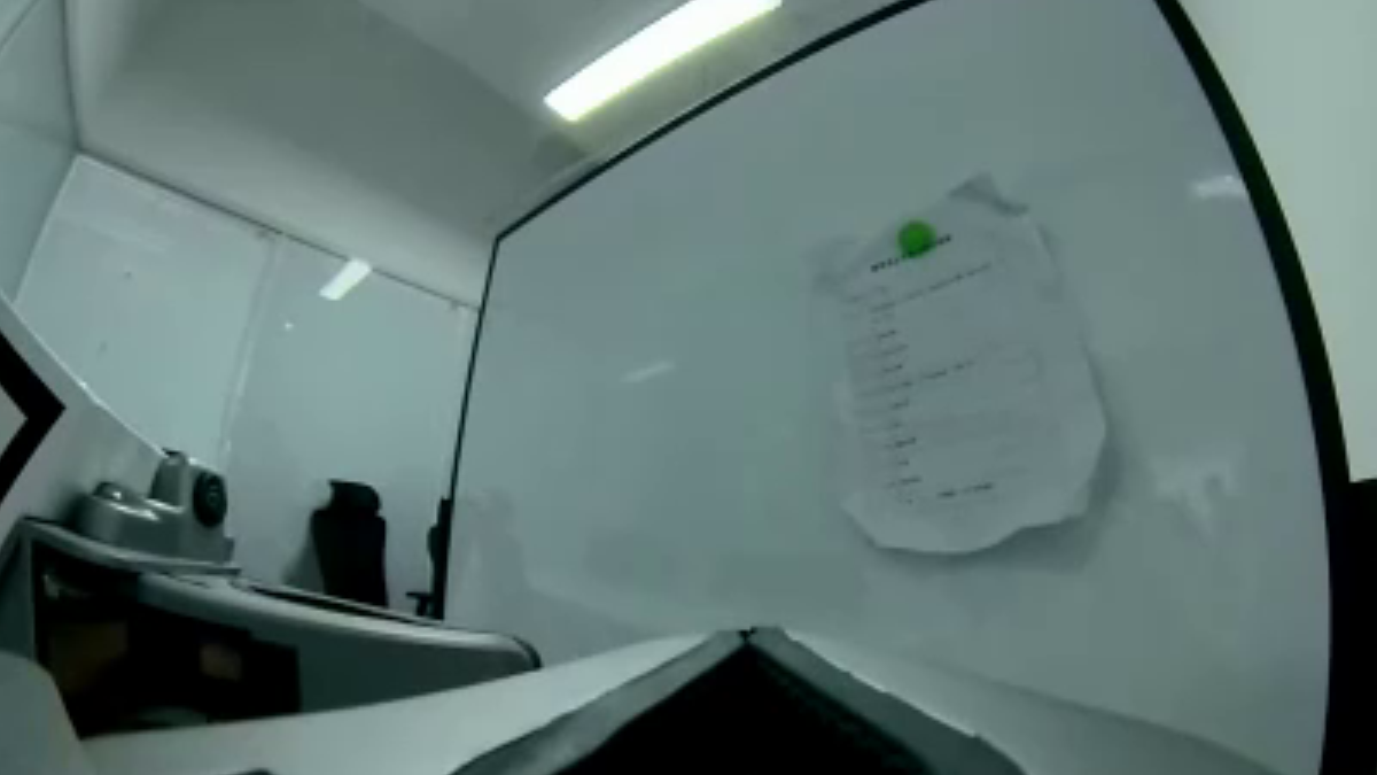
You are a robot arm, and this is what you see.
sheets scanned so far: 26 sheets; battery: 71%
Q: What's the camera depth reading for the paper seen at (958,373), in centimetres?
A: The depth is 39.9 cm.
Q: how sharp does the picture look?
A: a bit soft and blurry
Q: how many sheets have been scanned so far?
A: 26 sheets have been scanned so far.
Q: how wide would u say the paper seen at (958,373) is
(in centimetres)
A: 20.9 cm wide.
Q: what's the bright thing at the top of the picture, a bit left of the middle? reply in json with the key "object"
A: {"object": "ceiling light"}
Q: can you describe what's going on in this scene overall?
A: it's a tilted, low view of an indoor room, mostly taken up by a big dark-framed whiteboard with a wrinkled printed sheet held up by a round green magnet or pin. off to the left there's a desk-like surface with a grey device on it, plus a dark high-backed chair near some pale panels. a bright rectangular light is on the ceiling.
